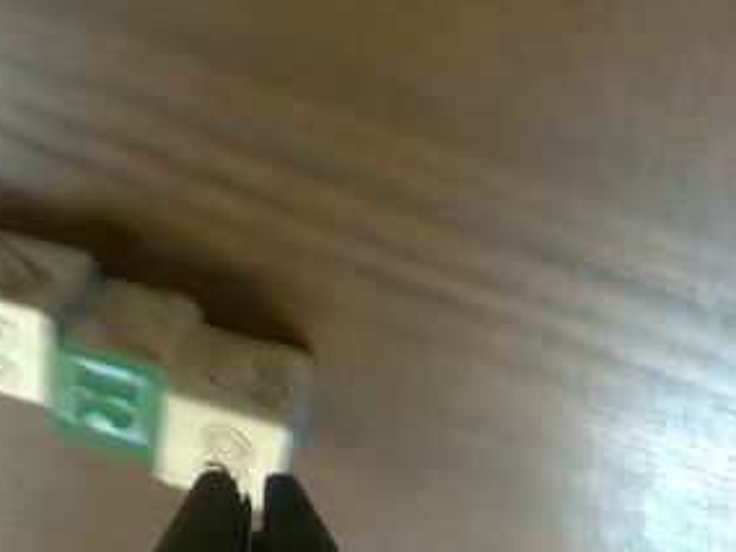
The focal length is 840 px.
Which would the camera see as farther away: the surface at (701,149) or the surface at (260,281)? My answer is the surface at (260,281).
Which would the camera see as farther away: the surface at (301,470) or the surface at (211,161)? My answer is the surface at (301,470).
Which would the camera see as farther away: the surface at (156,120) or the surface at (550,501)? My answer is the surface at (550,501).
